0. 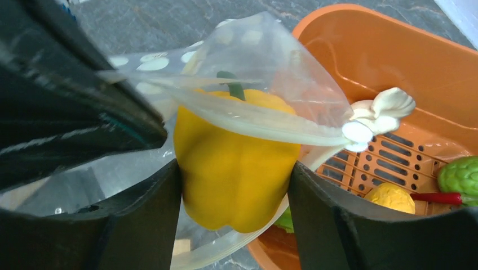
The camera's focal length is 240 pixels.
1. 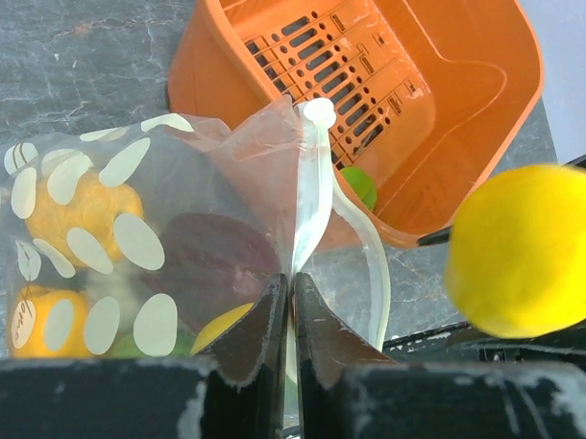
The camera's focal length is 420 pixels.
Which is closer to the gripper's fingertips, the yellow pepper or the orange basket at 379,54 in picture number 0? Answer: the yellow pepper
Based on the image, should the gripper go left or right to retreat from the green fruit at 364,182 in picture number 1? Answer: left
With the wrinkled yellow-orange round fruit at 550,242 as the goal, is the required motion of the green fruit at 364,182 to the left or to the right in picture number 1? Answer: right
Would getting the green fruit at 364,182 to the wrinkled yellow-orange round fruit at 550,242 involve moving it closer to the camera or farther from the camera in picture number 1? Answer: closer
